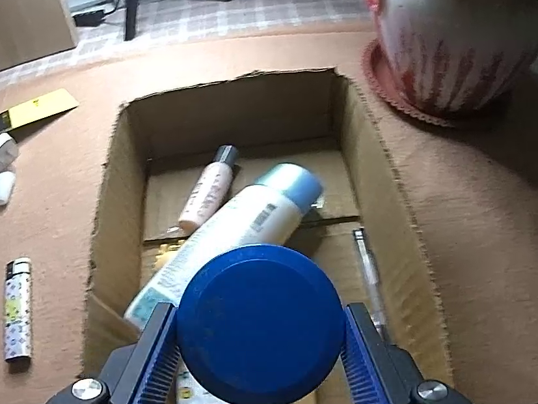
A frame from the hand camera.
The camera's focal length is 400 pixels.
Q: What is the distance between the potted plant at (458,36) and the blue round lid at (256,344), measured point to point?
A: 0.241 m
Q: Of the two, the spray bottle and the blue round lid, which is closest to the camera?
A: the blue round lid
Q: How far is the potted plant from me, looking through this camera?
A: 0.232 m
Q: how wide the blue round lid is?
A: 0.049 m
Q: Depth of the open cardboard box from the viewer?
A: 0.239 m
